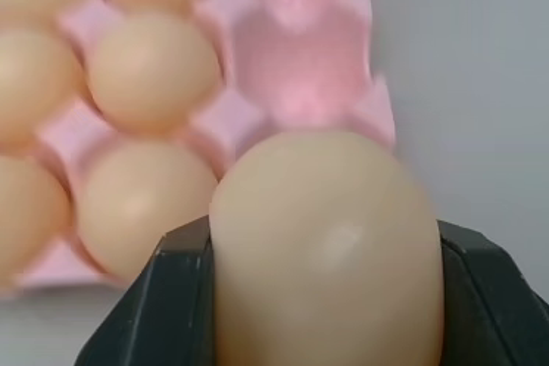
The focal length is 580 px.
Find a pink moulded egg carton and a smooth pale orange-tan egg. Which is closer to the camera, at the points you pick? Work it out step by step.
Pink moulded egg carton: pixel (286, 18), depth: about 19.4 cm
Smooth pale orange-tan egg: pixel (146, 188), depth: about 14.0 cm
Compare the depths: 14.0 < 19.4
Answer: smooth pale orange-tan egg
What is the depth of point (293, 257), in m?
0.078
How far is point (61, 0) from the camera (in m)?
0.190
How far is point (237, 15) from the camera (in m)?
0.183
